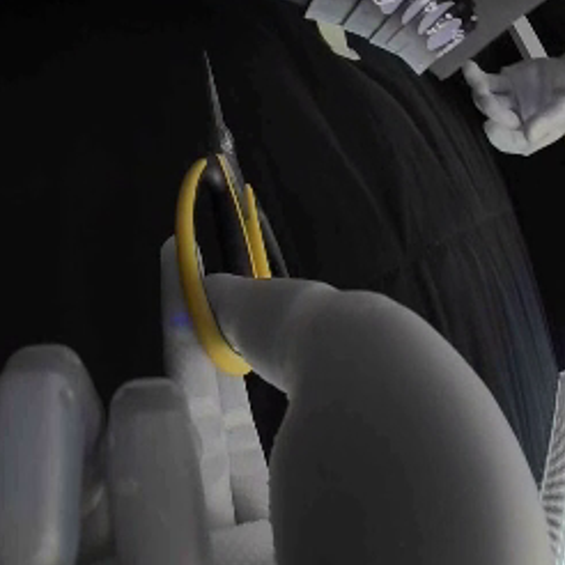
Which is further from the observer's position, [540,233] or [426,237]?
[540,233]

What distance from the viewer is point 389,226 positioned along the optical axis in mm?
930

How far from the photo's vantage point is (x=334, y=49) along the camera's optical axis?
3.732 ft

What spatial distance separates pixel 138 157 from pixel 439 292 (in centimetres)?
95.5

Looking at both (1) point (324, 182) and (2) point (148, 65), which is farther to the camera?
(1) point (324, 182)

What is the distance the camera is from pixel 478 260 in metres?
1.327

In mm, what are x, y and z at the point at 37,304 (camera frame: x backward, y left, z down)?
(-388, 370, 7)

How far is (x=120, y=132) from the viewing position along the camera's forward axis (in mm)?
551

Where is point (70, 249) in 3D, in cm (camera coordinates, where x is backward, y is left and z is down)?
(-44.0, 34.1, -5.9)

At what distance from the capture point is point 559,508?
3.321 feet

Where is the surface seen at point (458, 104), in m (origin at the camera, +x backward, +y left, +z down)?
(-2.095, -1.320, -1.167)

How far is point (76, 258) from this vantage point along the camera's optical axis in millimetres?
442

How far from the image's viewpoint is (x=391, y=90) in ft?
4.323

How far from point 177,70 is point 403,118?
3.225ft

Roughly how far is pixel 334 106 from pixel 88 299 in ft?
2.824

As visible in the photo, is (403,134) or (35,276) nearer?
(35,276)

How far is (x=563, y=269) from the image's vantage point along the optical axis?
200.8 cm

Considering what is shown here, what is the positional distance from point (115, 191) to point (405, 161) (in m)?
1.017

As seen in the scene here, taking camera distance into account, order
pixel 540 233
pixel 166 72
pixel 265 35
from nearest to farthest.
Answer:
1. pixel 166 72
2. pixel 265 35
3. pixel 540 233

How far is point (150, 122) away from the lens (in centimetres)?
59.3

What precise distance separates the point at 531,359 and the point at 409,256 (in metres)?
1.373

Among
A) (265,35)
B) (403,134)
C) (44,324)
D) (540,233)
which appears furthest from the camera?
(540,233)

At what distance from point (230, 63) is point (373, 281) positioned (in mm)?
610
